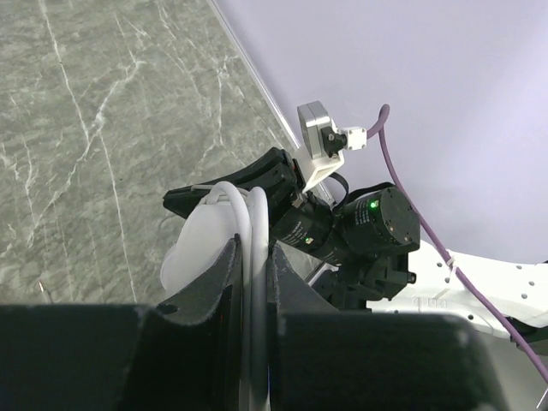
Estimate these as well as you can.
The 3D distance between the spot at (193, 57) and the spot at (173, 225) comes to 35.6 cm.
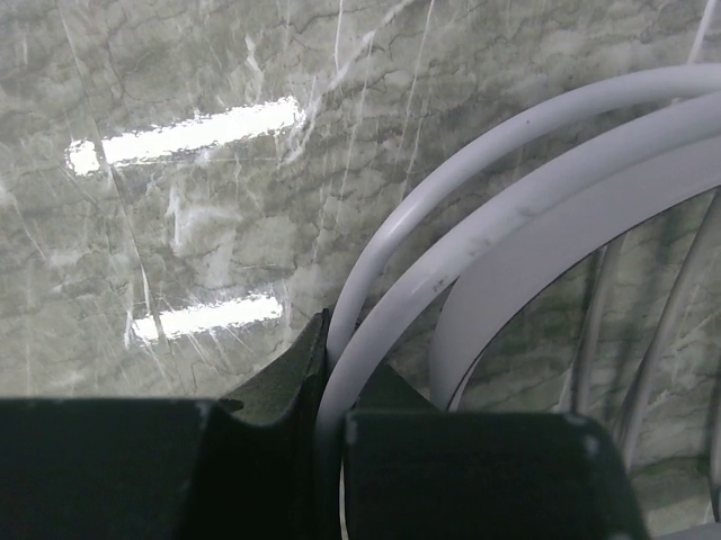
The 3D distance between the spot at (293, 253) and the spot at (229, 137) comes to 4.1 cm.
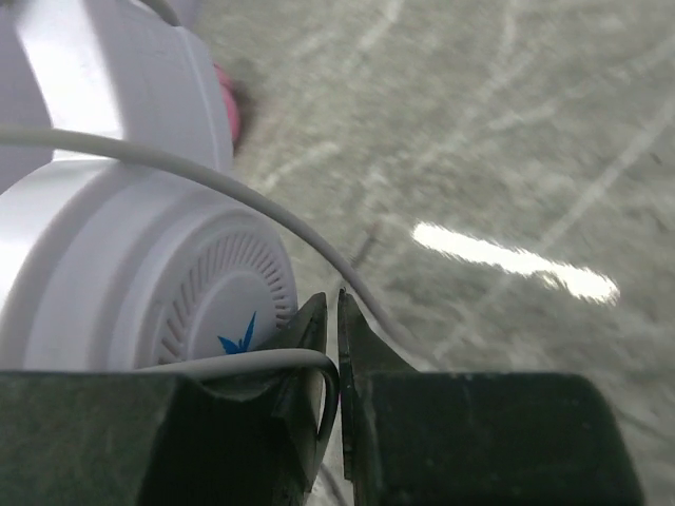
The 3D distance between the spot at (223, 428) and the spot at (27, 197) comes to 6.5 cm.
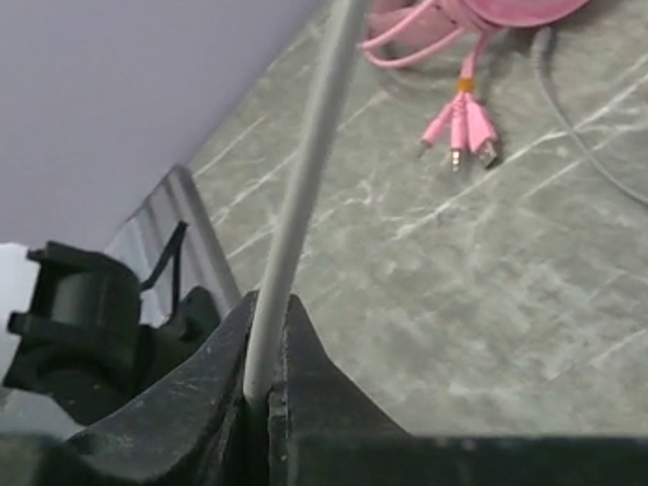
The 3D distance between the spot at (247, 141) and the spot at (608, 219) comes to 37.0 cm.
